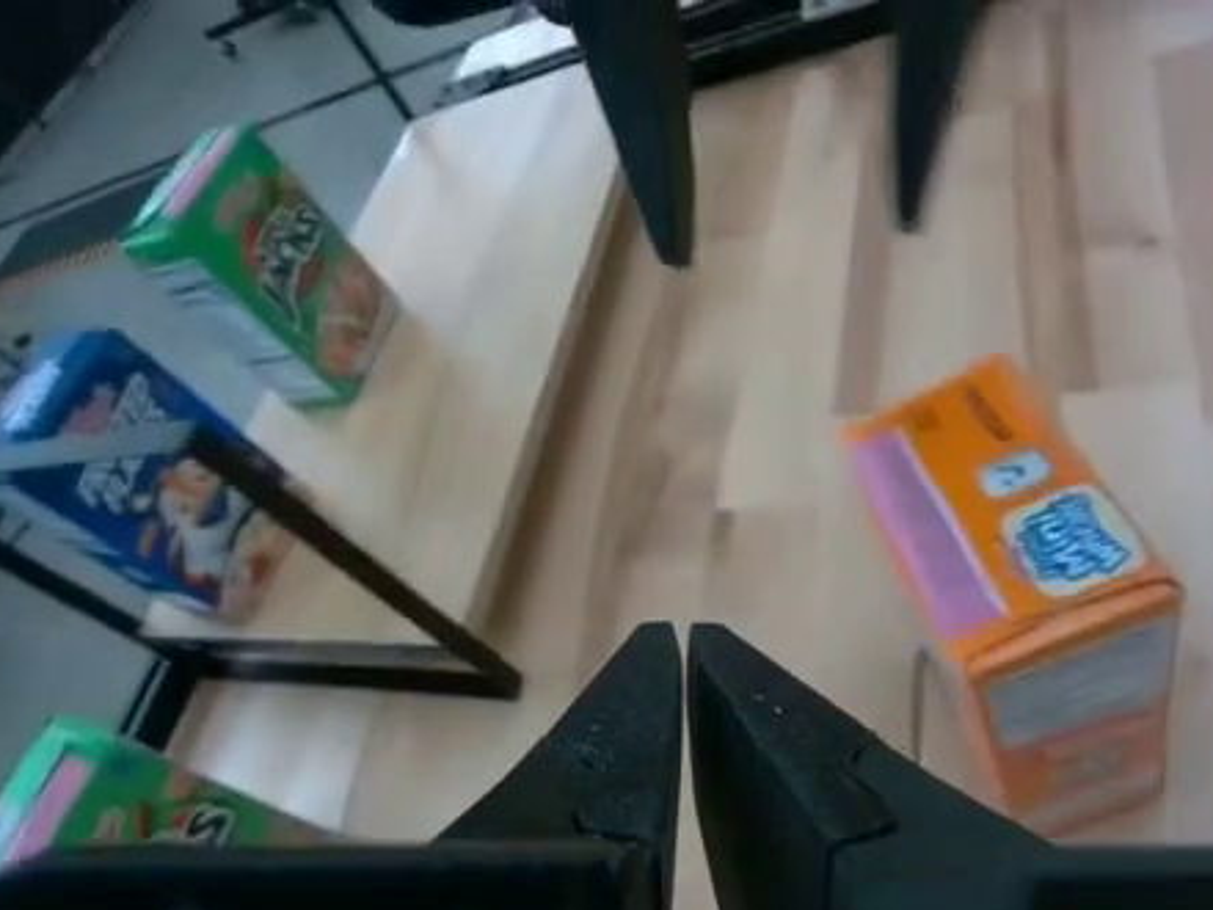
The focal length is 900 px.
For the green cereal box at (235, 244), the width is 77 mm.
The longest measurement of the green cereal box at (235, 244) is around 126 mm.
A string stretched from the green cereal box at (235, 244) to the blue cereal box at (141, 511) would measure 129 mm.
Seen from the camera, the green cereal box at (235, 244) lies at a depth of 398 mm.
